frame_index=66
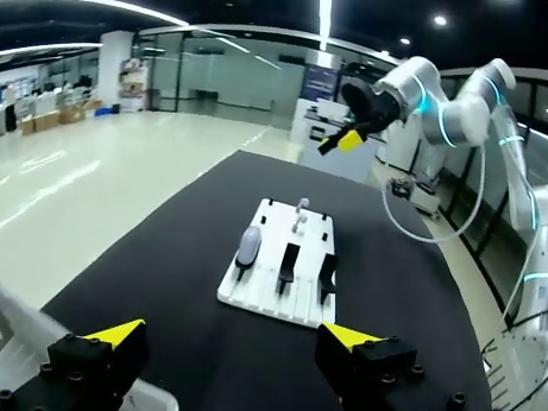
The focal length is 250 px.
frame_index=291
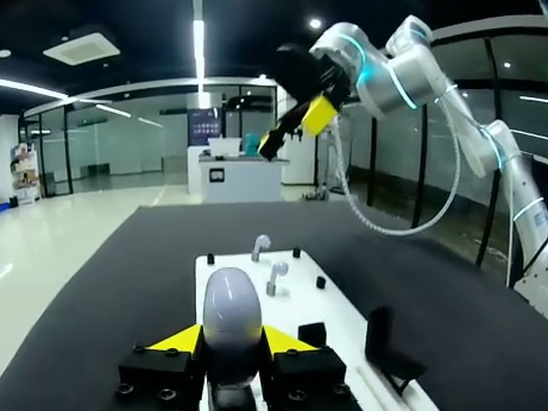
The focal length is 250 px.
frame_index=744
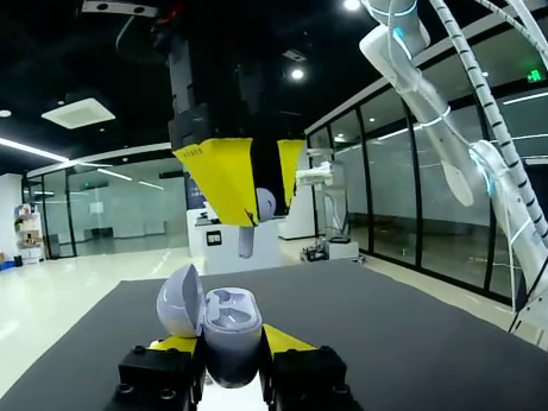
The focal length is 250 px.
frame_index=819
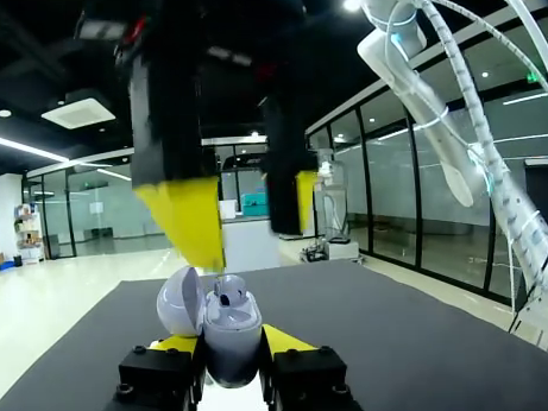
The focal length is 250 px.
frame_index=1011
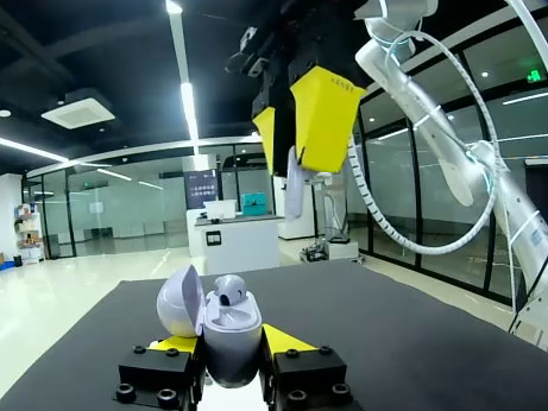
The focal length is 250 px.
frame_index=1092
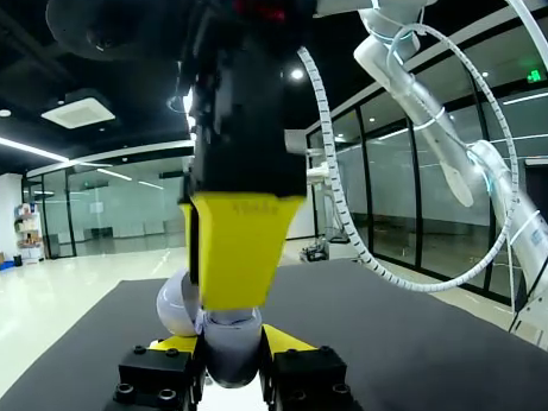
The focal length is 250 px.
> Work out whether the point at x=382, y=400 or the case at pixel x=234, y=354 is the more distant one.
the point at x=382, y=400
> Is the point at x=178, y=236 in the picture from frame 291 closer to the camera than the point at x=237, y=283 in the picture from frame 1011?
no
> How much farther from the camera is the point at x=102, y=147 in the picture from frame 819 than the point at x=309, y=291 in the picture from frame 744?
386.2 centimeters
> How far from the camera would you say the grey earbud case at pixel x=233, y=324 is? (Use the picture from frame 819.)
~9.1 centimeters
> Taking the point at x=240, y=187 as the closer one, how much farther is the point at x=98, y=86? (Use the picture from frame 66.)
~365.5 centimeters
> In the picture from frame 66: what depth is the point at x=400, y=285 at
~38.9 centimeters
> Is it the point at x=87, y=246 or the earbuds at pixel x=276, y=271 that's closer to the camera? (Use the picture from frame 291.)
the earbuds at pixel x=276, y=271
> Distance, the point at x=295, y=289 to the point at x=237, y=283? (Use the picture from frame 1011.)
~43.7 centimeters
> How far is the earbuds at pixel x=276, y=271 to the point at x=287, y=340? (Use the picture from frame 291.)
~16.3 centimeters
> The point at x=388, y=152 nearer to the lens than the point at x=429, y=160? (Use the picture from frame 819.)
no
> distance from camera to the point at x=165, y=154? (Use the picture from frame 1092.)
~474.3 centimeters
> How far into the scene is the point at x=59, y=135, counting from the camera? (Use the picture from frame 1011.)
~318.8 centimeters
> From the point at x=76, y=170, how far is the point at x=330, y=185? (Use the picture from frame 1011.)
~513.5 centimeters
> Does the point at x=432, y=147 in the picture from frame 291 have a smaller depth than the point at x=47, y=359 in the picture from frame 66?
no
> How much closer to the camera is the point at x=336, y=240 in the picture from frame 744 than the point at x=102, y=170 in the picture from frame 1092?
131.9 centimeters
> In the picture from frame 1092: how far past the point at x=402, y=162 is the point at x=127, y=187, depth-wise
~176.2 centimeters
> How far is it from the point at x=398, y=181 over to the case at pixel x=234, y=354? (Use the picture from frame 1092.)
~319.8 centimeters
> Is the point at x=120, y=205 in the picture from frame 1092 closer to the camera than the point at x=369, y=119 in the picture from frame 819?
no
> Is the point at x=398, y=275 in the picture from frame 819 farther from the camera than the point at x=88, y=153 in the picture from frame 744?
no
